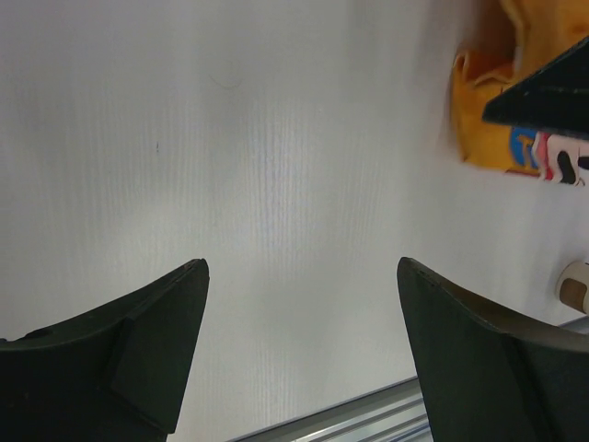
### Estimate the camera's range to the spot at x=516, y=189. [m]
About 0.408 m from the camera.

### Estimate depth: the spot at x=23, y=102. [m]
I'd estimate 0.197 m.

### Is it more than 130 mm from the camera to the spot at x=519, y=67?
yes

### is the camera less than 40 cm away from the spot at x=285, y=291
yes

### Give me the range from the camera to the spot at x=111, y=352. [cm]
7.6 cm or so.

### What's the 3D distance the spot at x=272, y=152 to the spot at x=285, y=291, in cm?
That's roughly 12.1 cm.

